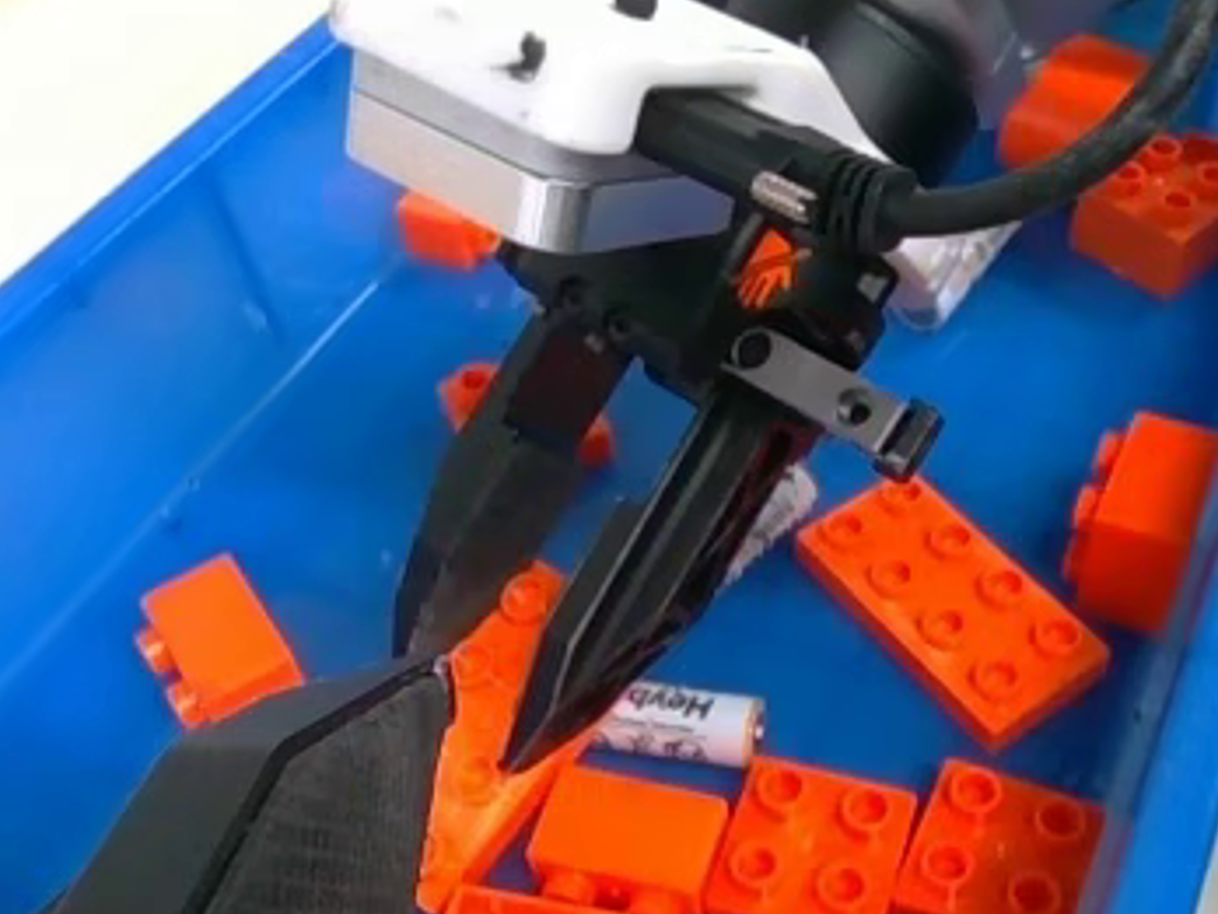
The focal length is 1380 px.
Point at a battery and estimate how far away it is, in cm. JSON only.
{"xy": [663, 719], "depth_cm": 24.9}
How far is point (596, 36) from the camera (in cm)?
16.2
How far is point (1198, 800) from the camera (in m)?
0.181
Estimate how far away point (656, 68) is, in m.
0.165
